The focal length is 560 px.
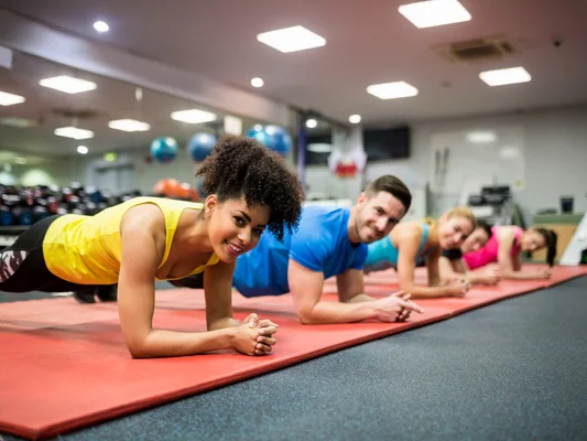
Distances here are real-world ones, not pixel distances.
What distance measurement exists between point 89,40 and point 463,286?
210 inches

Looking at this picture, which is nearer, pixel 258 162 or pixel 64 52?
pixel 258 162

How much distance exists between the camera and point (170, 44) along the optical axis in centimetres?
683

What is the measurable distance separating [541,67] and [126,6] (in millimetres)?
5494

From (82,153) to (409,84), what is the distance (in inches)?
191

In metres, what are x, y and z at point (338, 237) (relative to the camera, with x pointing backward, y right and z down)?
(-2.42, 0.19, 0.07)

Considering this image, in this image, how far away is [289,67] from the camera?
7.69 meters

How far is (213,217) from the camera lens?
1.68m

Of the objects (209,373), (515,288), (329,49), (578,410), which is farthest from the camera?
(329,49)

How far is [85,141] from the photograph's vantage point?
25.2ft

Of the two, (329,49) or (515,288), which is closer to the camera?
(515,288)

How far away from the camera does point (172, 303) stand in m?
3.31

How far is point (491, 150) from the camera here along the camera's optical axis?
1096 centimetres

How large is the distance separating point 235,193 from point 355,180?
10.7m

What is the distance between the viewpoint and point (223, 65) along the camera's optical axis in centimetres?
772

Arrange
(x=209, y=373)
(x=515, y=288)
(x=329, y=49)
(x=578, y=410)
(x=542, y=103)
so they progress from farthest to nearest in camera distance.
(x=542, y=103) > (x=329, y=49) > (x=515, y=288) > (x=209, y=373) > (x=578, y=410)

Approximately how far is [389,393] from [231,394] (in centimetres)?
40

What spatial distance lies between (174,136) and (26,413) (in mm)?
8055

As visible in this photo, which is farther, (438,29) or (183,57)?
(183,57)

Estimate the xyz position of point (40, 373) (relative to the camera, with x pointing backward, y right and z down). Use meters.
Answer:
(-1.57, -0.70, 0.42)

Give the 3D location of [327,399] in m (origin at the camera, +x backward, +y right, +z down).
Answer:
(-1.39, 0.08, 0.44)

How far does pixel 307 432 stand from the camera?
115cm

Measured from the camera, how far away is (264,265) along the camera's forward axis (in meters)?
2.72
